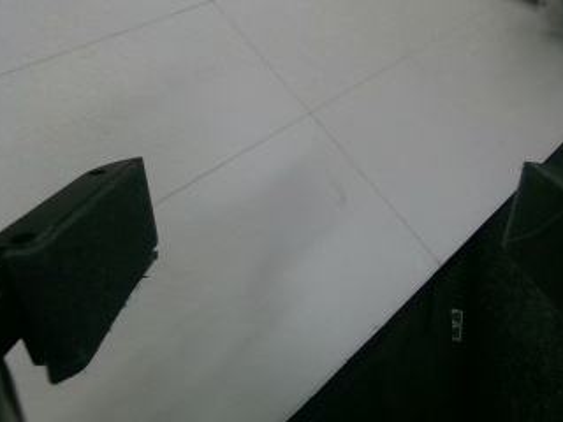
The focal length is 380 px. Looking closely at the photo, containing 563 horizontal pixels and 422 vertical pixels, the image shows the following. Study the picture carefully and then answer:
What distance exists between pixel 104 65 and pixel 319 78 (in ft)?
0.37

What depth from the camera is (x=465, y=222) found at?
0.20 metres

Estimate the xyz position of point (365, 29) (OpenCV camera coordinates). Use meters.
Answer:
(0.054, -0.118, 0.242)

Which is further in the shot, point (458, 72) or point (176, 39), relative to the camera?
point (458, 72)

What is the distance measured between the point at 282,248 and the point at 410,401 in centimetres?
12.6

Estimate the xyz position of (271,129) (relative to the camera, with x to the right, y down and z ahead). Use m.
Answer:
(-0.005, -0.043, 0.200)

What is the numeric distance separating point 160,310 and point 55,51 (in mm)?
138

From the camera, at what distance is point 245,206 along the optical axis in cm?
18.0

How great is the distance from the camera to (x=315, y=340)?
0.536ft

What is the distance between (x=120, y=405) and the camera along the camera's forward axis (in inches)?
5.54

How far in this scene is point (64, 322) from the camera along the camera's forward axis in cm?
6.6

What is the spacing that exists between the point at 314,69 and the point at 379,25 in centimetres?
6.5

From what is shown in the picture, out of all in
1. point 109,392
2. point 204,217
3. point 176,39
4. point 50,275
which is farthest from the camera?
point 176,39

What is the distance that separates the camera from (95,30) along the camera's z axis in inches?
7.89

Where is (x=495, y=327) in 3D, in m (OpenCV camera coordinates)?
(0.124, 0.068, 0.213)

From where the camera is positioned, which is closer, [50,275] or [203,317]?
[50,275]

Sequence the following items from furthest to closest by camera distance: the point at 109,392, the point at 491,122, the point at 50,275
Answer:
the point at 491,122 > the point at 109,392 > the point at 50,275

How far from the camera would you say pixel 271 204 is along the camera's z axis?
0.601 ft

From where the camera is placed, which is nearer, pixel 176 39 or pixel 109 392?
pixel 109 392

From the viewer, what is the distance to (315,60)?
0.22 meters

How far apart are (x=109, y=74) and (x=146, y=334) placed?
12.7 centimetres

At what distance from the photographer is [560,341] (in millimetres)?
191

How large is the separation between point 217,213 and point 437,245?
113 mm
